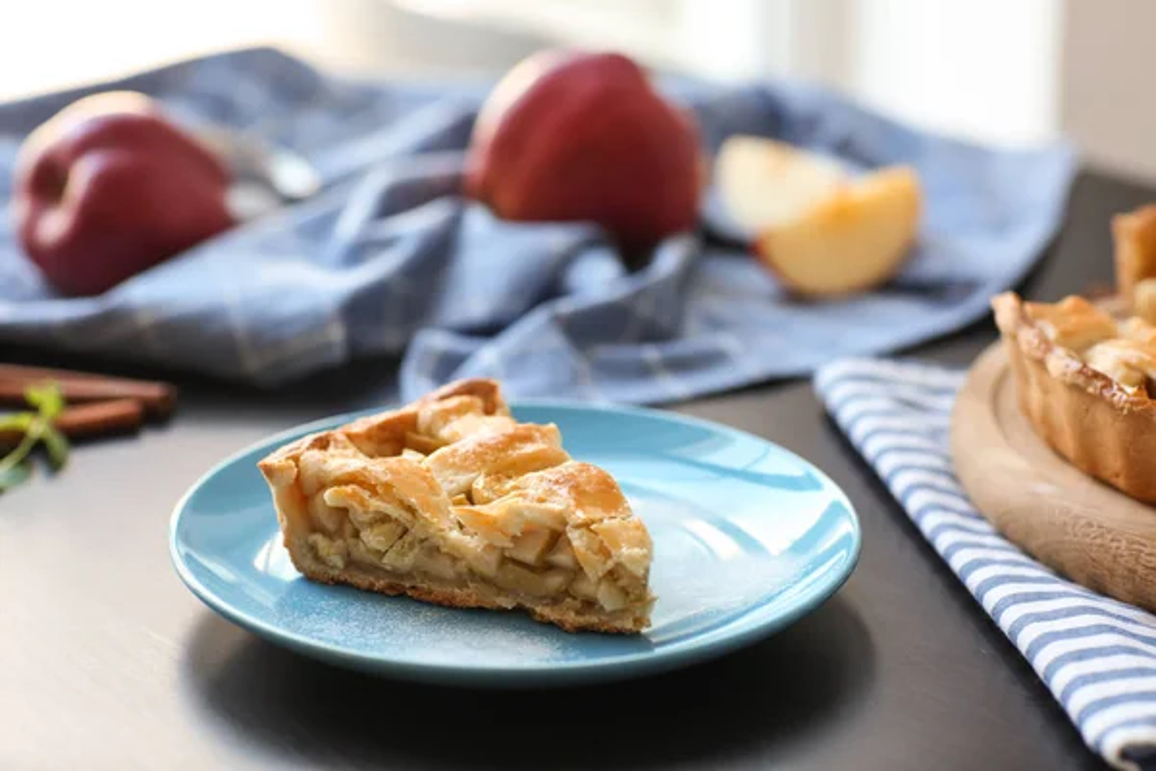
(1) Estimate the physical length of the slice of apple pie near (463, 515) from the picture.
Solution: Approx. 0.104 m.
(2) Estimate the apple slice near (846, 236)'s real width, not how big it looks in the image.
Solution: Approx. 0.039 m.
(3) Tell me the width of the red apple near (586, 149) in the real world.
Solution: Approx. 0.091 m.
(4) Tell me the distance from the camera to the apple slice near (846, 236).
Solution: Approx. 0.974 m.
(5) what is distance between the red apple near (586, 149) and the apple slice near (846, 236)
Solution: Approx. 0.108 m.
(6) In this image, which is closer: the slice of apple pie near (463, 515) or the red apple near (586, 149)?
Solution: The slice of apple pie.
